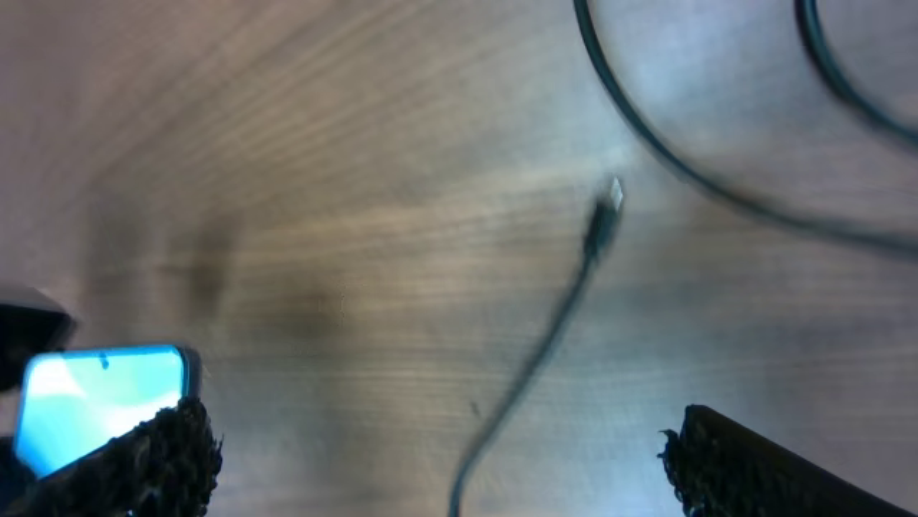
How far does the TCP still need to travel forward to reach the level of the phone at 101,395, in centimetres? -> Approximately 5.9 cm.
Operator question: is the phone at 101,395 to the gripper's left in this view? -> Yes.
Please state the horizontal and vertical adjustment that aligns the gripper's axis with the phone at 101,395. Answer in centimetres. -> 12.9 cm to the left, then 4.4 cm down.
